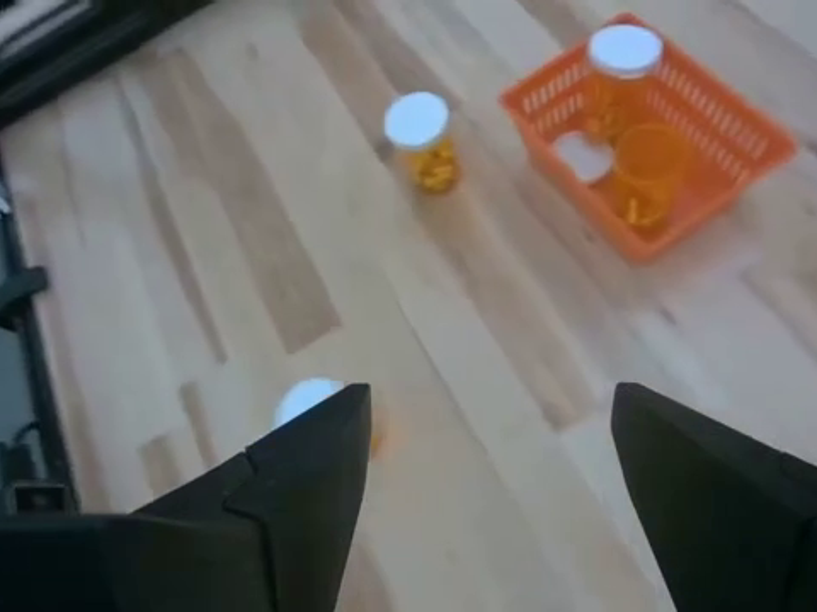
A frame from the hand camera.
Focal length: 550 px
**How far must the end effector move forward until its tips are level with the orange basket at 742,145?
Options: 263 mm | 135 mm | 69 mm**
263 mm

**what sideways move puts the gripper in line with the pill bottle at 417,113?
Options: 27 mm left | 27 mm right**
27 mm left

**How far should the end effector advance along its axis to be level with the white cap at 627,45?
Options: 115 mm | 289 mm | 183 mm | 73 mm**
289 mm

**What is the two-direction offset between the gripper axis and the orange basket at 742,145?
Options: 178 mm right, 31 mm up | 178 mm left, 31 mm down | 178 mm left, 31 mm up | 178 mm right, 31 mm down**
178 mm right, 31 mm up

